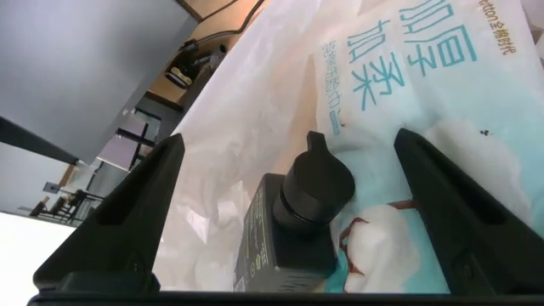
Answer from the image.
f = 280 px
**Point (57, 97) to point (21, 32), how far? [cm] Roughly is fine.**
14 centimetres

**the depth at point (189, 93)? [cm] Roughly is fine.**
66 centimetres

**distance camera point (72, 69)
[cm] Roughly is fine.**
51 centimetres

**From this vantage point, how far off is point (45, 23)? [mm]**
445 millimetres

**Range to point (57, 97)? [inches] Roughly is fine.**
22 inches

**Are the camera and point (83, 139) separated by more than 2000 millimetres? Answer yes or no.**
No

